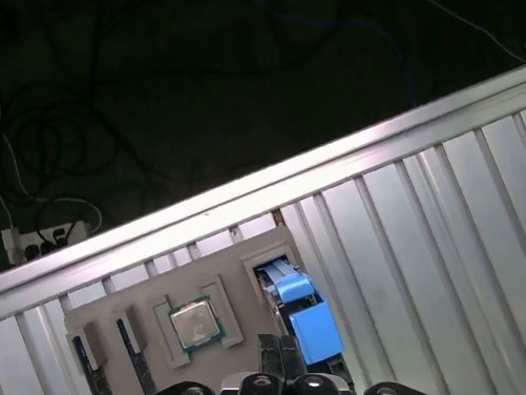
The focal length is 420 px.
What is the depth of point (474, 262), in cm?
37.1
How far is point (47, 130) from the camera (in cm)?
118.8
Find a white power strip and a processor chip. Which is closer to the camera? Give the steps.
White power strip: at (15, 241), depth ≈ 114.7 cm
Processor chip: at (194, 319), depth ≈ 33.9 cm
Comparison: 33.9 < 114.7
Closer to the camera: processor chip
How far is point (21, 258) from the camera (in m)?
1.139
